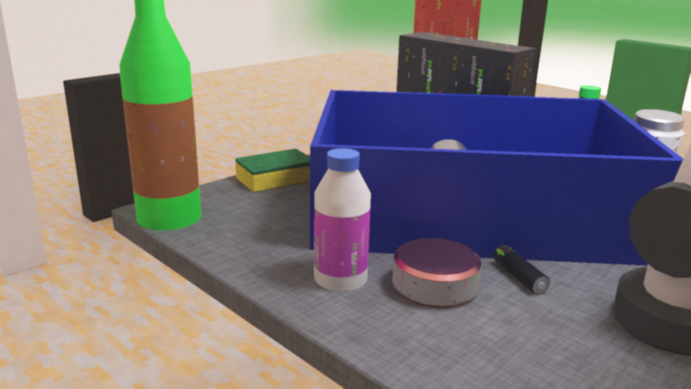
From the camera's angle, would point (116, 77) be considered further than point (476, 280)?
Yes

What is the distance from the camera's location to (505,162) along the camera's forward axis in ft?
2.118

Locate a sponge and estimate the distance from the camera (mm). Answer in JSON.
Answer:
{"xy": [273, 170], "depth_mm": 850}

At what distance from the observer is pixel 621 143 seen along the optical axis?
78.3 cm

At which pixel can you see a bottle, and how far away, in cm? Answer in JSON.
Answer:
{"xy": [342, 224], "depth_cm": 59.1}

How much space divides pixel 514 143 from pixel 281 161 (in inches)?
13.05

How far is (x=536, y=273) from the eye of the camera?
61.6cm

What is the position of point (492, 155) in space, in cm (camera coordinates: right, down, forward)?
(15.0, -4.0, 64.4)

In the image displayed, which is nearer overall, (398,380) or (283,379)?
(398,380)

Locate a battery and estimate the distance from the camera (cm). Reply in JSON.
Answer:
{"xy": [521, 269], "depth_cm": 63.0}

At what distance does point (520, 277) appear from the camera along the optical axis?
0.628 metres

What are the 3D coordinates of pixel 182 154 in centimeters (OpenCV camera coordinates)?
(-18.4, -4.5, 71.3)

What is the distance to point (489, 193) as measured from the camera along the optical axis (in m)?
0.659

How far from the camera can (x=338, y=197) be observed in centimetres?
58.4

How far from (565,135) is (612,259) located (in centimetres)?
26.0

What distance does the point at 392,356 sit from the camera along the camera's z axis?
1.717ft

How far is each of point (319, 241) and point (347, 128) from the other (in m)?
0.327

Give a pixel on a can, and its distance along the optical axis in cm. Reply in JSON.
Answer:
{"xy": [436, 272], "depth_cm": 58.5}

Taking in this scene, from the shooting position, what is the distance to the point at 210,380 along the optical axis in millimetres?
1827

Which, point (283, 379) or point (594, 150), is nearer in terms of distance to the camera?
point (594, 150)

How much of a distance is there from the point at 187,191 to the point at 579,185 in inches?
17.01
